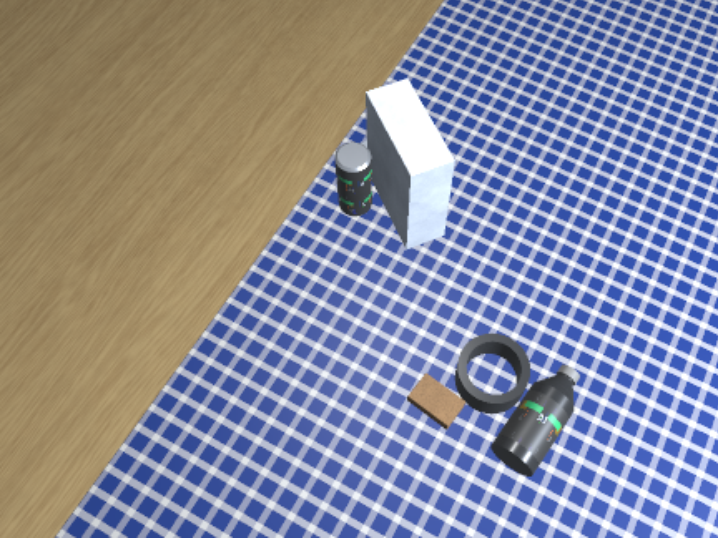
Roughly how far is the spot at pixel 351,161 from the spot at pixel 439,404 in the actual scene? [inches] 14.3
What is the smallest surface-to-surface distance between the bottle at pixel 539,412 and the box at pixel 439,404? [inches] 2.4
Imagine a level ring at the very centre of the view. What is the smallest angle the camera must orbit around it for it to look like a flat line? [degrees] 63
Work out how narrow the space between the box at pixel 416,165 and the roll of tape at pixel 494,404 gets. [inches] 7.4
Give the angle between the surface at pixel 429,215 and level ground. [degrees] 90
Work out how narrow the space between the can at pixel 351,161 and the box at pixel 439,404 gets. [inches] 11.1
